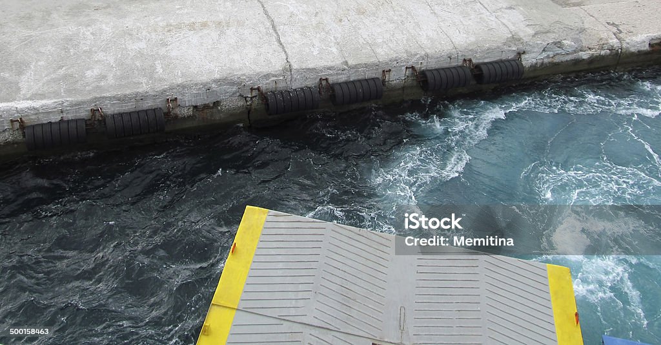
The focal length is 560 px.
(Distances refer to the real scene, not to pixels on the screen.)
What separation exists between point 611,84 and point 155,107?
23.9 m

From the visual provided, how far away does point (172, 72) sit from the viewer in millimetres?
25922

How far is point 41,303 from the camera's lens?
19.2 meters

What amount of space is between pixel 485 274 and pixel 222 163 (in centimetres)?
1348

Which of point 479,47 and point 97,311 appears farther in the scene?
point 479,47

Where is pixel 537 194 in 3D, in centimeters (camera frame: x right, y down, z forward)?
(884, 95, 2398)

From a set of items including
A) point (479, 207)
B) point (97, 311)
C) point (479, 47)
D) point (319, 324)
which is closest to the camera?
point (319, 324)

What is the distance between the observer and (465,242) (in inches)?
859

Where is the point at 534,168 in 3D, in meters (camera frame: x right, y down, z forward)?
(9.19, -0.19, 25.33)

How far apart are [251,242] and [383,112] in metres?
14.0

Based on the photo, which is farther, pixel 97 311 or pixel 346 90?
pixel 346 90

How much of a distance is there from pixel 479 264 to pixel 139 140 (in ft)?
54.3

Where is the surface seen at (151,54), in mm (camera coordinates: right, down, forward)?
(-8509, -5596, 26656)

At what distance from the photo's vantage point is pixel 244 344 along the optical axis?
1369 centimetres

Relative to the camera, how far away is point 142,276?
20141 mm

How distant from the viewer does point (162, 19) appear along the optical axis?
28.8m

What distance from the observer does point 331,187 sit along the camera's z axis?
23.9m

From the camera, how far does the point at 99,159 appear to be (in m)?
24.5

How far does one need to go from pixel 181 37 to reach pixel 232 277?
16.7 metres

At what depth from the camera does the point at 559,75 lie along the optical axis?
102ft

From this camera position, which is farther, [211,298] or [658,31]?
[658,31]

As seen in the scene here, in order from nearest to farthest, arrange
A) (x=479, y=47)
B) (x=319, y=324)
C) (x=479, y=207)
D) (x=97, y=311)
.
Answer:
(x=319, y=324) → (x=97, y=311) → (x=479, y=207) → (x=479, y=47)

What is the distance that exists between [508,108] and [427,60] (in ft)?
16.1
